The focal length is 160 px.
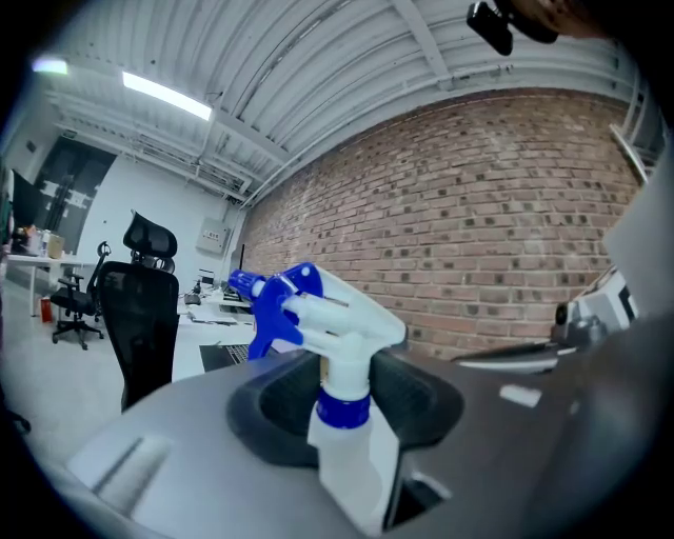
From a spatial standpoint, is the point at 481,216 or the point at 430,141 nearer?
the point at 481,216

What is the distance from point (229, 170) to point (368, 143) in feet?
6.78

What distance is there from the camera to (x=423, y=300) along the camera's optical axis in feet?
1.91

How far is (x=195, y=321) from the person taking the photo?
0.69m

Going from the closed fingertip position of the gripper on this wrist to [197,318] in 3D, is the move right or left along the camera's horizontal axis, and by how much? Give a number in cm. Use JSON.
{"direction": "left", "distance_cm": 86.3}

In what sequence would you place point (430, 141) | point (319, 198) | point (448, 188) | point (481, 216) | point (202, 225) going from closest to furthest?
point (481, 216)
point (448, 188)
point (430, 141)
point (319, 198)
point (202, 225)

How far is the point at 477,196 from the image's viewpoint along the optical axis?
520mm

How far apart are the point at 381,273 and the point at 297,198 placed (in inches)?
46.84

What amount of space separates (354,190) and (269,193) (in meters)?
1.70

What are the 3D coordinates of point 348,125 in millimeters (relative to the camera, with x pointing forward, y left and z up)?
(1106, -68, 1234)

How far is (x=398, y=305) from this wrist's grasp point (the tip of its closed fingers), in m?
0.59

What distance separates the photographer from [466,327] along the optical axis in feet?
1.52

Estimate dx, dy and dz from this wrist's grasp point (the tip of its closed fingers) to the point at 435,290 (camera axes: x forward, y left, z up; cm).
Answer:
(45.5, -36.3, -3.1)

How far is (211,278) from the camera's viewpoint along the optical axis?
2.07 metres

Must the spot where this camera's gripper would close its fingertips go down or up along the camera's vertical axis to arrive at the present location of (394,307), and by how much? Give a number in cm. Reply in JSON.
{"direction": "down", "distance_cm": 11.5}

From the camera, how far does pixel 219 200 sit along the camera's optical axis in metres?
2.31

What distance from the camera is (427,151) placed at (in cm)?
70.9

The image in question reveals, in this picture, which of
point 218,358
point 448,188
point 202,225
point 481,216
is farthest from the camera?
point 202,225

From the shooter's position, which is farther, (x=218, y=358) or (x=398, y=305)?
(x=398, y=305)

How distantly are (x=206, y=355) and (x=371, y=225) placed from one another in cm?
92.4

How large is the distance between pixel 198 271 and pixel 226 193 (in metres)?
1.36

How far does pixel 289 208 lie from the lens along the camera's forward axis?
1506 millimetres

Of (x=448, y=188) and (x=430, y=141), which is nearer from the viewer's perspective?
(x=448, y=188)

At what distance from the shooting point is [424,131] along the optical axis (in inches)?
29.09

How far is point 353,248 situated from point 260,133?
1.91 meters

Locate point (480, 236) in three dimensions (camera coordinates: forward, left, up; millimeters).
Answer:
(496, -546, 125)

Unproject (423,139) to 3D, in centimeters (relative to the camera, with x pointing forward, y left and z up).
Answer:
(73.4, -50.0, 77.2)
